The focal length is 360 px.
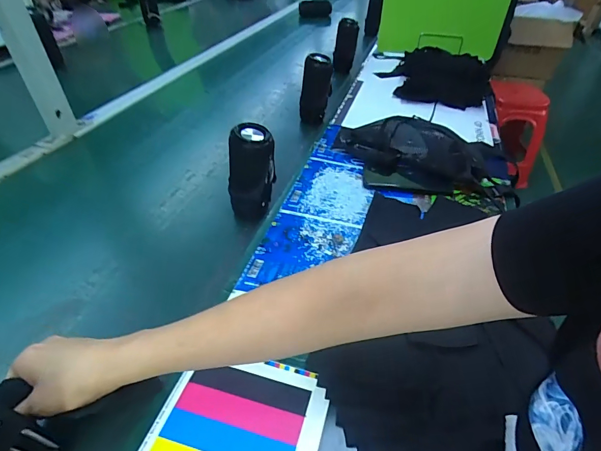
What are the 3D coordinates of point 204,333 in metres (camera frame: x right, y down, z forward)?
(-0.082, 0.092, 0.313)

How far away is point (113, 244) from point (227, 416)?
317mm

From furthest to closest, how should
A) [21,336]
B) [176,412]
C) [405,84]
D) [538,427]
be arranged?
[405,84] > [21,336] > [176,412] > [538,427]

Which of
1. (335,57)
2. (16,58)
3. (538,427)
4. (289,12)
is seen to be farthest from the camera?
(289,12)

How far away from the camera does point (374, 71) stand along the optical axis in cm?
104.7

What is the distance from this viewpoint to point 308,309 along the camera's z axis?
0.302 metres

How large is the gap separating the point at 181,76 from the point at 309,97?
1.281 feet

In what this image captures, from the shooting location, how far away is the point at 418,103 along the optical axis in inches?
36.04

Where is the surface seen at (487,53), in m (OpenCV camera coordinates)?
(0.569, -0.522, 1.068)

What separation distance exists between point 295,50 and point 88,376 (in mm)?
1157

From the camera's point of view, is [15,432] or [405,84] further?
[405,84]

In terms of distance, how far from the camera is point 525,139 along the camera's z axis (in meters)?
1.586

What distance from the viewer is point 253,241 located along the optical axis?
0.548 meters

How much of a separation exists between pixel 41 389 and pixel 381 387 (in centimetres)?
30.1

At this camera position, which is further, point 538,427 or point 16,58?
point 16,58

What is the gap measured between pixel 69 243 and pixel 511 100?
66.53 inches

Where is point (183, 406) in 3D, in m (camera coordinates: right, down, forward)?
(-0.114, 0.179, 0.362)

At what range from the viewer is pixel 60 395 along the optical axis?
307 millimetres

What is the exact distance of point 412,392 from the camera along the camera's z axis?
0.349 m

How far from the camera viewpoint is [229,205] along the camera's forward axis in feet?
1.989

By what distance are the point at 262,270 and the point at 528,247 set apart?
0.340 m

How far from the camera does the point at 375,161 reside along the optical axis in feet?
2.283

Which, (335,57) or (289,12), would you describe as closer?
(335,57)
